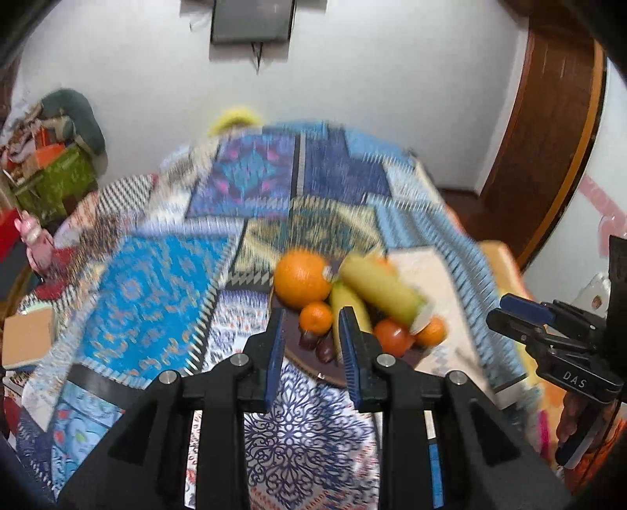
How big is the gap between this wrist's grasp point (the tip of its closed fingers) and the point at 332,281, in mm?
142

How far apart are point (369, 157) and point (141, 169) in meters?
1.354

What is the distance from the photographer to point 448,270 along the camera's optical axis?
0.340 metres

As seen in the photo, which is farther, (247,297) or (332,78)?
(332,78)

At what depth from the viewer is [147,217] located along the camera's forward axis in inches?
14.56

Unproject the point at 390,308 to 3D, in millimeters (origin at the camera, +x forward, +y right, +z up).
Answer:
(223, 75, -54)

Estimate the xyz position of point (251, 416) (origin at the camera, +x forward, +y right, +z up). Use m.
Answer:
(0.174, -0.056, -0.146)

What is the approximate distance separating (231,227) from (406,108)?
1478 mm

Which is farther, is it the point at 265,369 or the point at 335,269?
the point at 335,269

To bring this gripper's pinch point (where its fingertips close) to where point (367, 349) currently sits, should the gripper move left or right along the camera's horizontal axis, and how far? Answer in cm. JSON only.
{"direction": "right", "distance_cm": 2.1}

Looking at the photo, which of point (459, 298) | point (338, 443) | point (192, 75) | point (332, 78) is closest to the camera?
point (338, 443)

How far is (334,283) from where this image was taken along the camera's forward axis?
0.934 ft

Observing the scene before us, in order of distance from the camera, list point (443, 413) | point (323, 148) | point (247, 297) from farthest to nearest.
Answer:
point (323, 148), point (247, 297), point (443, 413)

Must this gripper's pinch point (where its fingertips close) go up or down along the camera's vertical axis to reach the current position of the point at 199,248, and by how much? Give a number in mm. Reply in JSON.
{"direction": "up", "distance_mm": 42}

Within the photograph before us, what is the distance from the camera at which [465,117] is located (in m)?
1.377

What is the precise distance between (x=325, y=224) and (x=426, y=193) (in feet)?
1.010

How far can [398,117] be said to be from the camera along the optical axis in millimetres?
1335

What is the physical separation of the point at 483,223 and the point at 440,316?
2041mm

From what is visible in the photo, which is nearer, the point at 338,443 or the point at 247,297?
the point at 338,443

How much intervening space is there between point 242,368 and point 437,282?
0.334 m

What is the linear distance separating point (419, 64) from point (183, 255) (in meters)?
1.631

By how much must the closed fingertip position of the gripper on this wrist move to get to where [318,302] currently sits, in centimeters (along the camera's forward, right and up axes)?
(12.7, 0.4, -1.8)

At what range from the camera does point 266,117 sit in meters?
1.179

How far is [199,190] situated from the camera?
1.401ft

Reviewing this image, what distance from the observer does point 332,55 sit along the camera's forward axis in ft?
3.210

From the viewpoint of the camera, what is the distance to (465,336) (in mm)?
269

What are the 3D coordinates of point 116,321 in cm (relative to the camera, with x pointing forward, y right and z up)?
(21.4, -24.5, -8.4)
